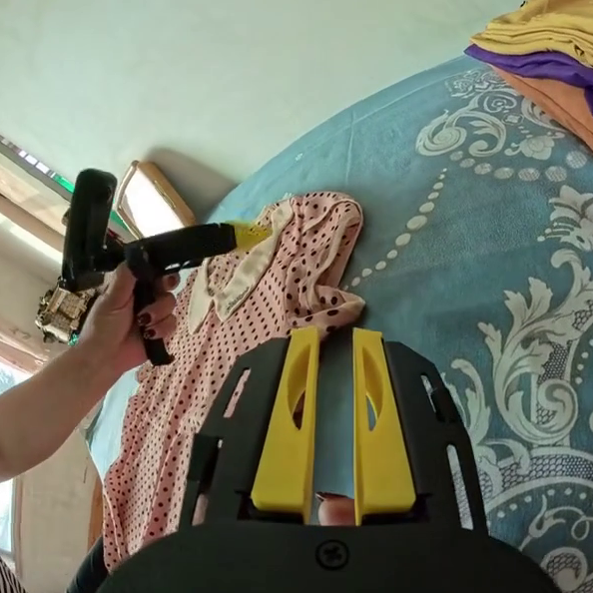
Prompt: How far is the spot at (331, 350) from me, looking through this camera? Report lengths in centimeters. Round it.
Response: The spot at (331, 350) sits about 23 centimeters away.

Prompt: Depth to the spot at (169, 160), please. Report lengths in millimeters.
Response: It's about 857 millimeters away.

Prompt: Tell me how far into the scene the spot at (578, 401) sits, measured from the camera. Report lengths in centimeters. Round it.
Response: Depth: 9 centimeters.

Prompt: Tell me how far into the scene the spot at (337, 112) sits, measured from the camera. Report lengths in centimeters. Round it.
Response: I'd say 62 centimeters.

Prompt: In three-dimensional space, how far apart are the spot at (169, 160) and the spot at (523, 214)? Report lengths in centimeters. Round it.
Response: It comes to 100 centimeters.

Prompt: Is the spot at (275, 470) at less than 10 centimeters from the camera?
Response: yes

